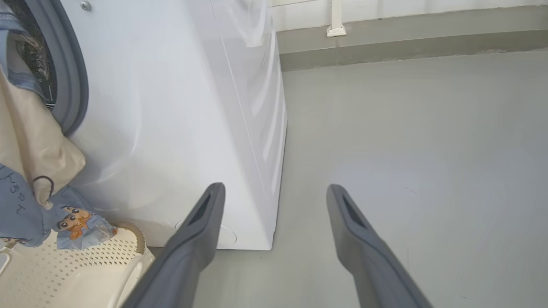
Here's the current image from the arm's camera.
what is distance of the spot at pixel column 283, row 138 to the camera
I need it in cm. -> ~62.5 cm
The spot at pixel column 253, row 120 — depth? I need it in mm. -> ~351 mm
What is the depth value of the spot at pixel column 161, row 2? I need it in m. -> ~0.182 m
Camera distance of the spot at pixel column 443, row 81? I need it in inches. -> ~29.1 in
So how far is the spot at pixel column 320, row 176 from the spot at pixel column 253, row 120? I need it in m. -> ~0.279 m
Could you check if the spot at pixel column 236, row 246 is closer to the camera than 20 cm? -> No
